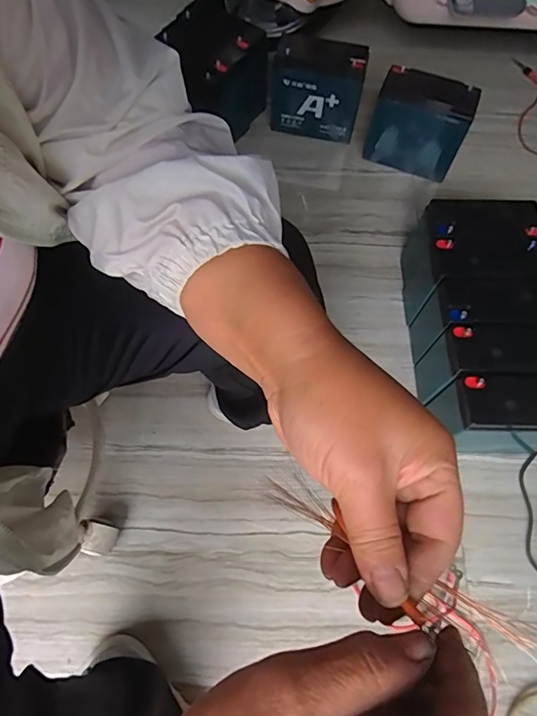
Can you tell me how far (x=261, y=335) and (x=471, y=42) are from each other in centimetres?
130.8

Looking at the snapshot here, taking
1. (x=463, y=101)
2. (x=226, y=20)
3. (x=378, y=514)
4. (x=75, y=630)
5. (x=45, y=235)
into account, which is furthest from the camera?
(x=226, y=20)

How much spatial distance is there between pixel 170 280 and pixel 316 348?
101 mm

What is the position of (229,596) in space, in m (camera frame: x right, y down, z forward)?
(-0.056, 0.346, 0.666)

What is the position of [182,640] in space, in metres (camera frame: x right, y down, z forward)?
(-0.120, 0.395, 0.642)

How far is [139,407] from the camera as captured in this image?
2.556 ft

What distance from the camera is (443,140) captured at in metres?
0.906

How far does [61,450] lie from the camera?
0.534 m

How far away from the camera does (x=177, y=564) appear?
68.4cm

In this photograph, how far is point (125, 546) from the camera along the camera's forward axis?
0.693m

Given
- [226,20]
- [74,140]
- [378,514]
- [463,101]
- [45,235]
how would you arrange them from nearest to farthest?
[378,514] → [74,140] → [45,235] → [463,101] → [226,20]

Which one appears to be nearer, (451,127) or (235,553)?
(235,553)

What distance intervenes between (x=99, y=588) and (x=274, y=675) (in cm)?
61.7

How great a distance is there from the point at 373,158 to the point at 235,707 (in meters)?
1.035

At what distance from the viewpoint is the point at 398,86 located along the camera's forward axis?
2.819ft

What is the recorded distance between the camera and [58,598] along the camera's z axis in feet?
2.173

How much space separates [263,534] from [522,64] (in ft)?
4.224

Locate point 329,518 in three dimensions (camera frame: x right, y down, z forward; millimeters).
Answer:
(94, 246, 707)

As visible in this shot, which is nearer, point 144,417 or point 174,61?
point 174,61

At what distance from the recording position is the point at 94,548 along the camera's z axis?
64.5 cm

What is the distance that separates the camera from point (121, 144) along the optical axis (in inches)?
10.30

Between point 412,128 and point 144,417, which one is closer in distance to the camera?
point 144,417

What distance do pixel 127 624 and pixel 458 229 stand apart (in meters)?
0.770
